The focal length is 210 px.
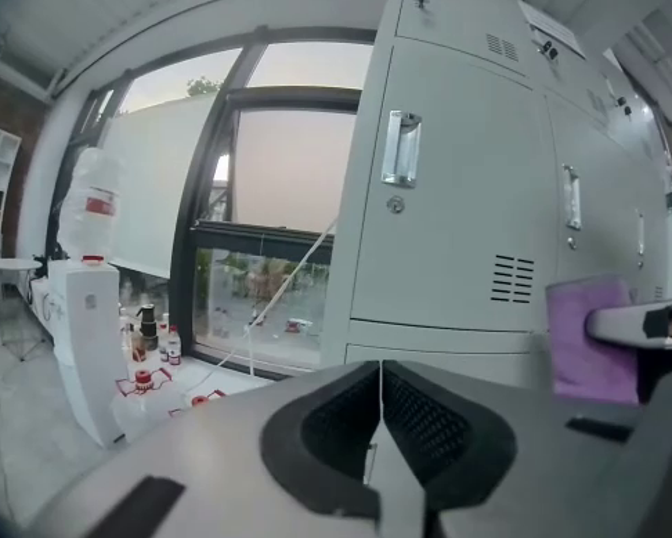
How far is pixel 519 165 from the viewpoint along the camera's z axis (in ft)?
0.662

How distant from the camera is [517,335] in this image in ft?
0.691

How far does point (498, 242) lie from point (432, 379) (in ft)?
0.738

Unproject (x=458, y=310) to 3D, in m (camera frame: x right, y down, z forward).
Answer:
(0.145, 0.052, 0.222)

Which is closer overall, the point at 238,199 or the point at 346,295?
the point at 346,295

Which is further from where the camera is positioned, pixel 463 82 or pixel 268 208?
pixel 268 208

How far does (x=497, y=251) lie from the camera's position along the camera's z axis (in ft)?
0.697

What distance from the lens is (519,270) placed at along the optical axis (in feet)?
0.684

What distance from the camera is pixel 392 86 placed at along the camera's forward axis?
22.3 centimetres

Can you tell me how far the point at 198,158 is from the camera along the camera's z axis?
0.989 m

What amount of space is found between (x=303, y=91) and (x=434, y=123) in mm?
1106

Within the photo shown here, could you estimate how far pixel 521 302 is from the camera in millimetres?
209

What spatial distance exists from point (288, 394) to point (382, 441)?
26.2 cm

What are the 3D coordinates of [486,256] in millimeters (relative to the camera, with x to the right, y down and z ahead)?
(183, -14, 215)

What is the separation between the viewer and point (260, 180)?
3.725ft

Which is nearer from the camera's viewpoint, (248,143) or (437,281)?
(437,281)

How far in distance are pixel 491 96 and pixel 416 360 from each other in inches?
15.86
